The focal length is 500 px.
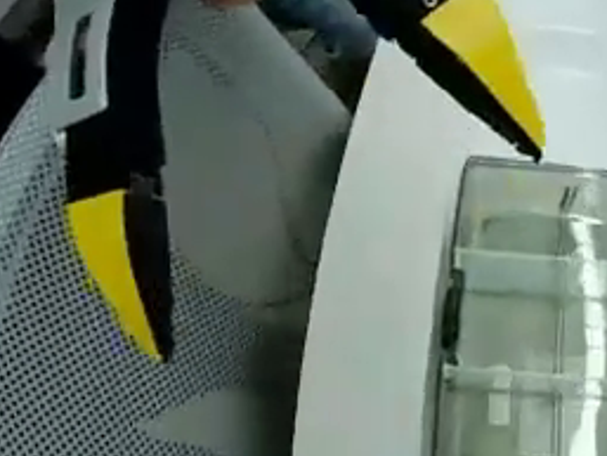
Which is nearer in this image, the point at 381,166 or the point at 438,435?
the point at 438,435

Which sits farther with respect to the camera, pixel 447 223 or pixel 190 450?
pixel 447 223

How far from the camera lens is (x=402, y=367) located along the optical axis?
0.810 feet

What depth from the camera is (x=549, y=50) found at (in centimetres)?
31.6

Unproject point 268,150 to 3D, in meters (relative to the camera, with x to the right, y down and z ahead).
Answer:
(-0.023, -0.046, 0.299)

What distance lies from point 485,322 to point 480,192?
0.228 feet

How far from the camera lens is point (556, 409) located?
0.689ft

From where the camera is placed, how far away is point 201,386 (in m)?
0.262

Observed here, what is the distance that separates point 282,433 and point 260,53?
0.221 m

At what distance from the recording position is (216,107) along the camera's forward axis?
269mm

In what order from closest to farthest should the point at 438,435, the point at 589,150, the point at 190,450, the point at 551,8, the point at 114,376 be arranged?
the point at 438,435 < the point at 114,376 < the point at 190,450 < the point at 589,150 < the point at 551,8

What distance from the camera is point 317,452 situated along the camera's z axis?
9.55 inches

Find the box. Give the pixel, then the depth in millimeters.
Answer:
(563, 331), 226 millimeters

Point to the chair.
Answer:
(67, 447)

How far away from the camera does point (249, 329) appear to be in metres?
0.286

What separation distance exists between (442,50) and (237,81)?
0.174 metres

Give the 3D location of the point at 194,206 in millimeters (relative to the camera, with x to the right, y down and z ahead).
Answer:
(-59, -12, 263)

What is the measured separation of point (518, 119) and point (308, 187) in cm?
20.7

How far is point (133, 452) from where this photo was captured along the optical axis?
0.226 meters
